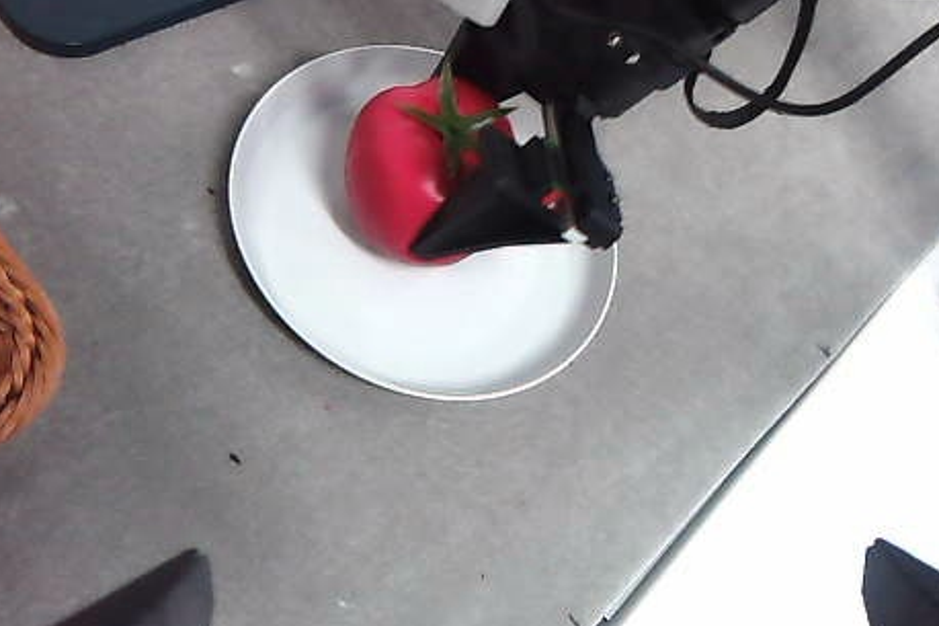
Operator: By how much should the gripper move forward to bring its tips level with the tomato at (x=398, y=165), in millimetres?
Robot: 287 mm forward.
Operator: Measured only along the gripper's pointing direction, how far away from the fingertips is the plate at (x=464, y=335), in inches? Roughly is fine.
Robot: Estimated 12 in.
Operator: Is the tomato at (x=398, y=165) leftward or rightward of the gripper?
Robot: The answer is left.
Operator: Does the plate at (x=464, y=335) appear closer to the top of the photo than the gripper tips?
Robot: Yes.
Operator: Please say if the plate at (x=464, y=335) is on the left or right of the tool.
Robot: Looks like left.
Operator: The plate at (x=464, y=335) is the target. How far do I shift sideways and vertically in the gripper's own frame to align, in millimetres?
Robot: It's 36 mm left and 77 mm down in the gripper's frame.
